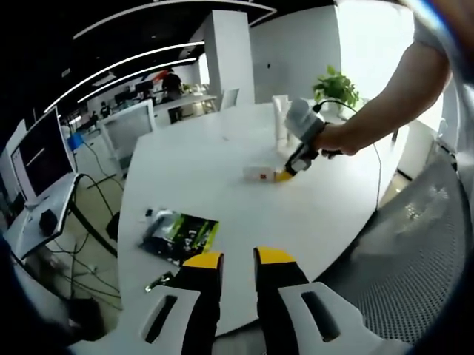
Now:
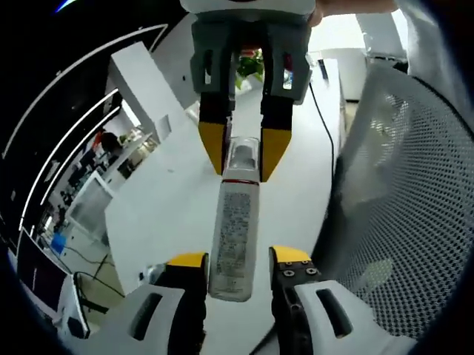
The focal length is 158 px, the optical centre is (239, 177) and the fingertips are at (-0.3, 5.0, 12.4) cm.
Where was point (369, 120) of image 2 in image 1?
[408, 201]
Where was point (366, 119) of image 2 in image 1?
[406, 200]
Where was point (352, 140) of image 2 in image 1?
[389, 207]
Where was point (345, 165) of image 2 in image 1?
[376, 221]
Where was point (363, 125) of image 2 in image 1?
[401, 202]
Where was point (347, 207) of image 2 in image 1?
[358, 254]
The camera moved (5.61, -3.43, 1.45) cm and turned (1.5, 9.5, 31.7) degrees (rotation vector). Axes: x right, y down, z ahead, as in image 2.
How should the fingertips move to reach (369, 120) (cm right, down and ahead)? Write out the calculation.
Match in image 1: (408, 201)
Lens distortion: too large to triangulate
Depth by eye ≈ 17.6 cm
Right of the camera ≈ 21.0 cm
Down from the camera ≈ -9.2 cm
Offset = (right, down, depth) - fingertips = (21.0, -9.2, 17.6) - (-0.3, 5.0, 12.4) = (21.3, -14.2, 5.2) cm
Is that point where the fingertips would close? no
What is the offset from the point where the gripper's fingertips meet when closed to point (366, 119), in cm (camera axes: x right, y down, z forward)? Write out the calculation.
Match in image 1: (406, 200)
Lens distortion: too large to triangulate
Depth by eye ≈ 18.3 cm
Right of the camera ≈ 21.0 cm
Down from the camera ≈ -9.6 cm
Offset = (right, down, depth) - fingertips = (21.0, -9.6, 18.3) - (-0.3, 5.0, 12.4) = (21.3, -14.6, 5.9) cm
Is that point where the fingertips would close? no
